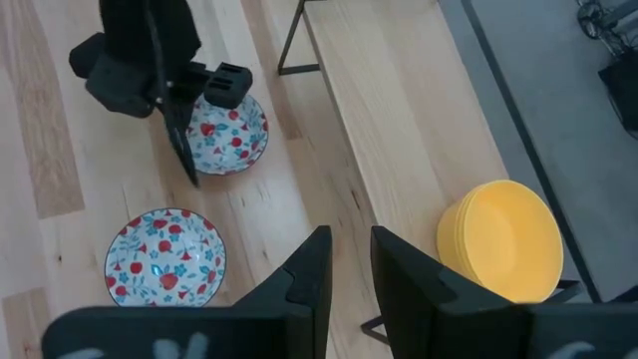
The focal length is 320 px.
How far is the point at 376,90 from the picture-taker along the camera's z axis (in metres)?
0.37

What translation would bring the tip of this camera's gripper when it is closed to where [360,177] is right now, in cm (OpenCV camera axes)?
(3.2, -2.3, 23.3)

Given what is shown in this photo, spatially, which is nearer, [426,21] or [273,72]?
[426,21]

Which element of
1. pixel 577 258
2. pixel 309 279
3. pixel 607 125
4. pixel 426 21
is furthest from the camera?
pixel 607 125

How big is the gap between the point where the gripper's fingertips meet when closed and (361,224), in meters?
0.38

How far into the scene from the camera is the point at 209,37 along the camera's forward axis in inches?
19.01

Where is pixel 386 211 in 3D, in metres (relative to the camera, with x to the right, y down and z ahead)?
(0.069, 0.032, 0.338)

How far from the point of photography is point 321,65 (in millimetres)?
362

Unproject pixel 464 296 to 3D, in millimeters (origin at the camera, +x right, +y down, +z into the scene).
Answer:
(27, 22, 60)

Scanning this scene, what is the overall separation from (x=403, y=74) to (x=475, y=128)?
11.4cm

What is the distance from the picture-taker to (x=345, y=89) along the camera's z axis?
358mm

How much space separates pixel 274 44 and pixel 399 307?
1.675 feet

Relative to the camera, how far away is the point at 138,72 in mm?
283

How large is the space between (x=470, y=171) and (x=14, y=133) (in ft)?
1.78

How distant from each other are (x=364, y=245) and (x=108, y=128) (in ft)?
1.25

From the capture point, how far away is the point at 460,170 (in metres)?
0.38

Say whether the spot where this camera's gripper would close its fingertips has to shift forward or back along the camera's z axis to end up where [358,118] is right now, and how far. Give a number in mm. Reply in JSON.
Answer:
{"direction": "forward", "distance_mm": 245}

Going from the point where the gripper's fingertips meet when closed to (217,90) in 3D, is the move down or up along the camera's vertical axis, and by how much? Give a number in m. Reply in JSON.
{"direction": "up", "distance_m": 0.111}

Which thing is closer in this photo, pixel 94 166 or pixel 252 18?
pixel 94 166

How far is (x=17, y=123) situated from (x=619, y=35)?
3230 millimetres

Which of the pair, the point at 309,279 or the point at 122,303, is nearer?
the point at 309,279

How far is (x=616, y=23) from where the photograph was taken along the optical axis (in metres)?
2.23

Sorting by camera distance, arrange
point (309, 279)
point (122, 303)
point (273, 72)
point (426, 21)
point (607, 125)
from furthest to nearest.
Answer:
point (607, 125), point (273, 72), point (426, 21), point (122, 303), point (309, 279)

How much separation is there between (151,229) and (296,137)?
0.763 ft

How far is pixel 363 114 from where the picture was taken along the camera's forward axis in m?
0.36

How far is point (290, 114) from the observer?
49.4 centimetres

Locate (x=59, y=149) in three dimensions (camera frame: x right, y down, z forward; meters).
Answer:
(-0.318, -0.039, 0.389)
